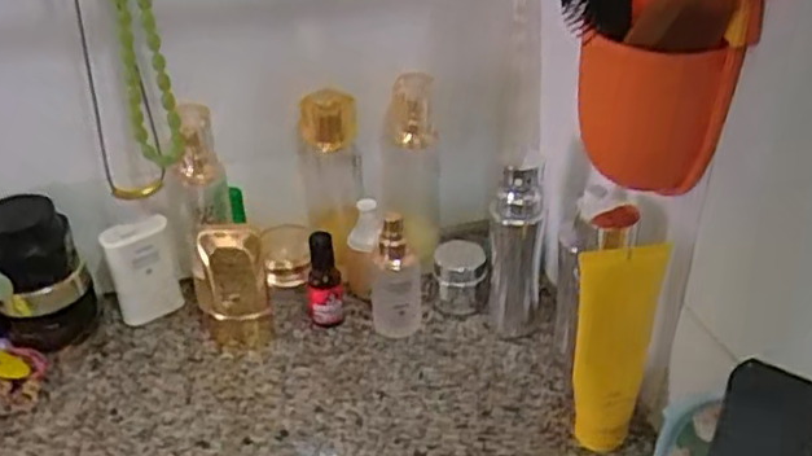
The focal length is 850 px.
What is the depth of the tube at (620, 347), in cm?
59.2
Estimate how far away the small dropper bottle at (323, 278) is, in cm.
72.5
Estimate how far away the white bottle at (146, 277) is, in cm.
73.4
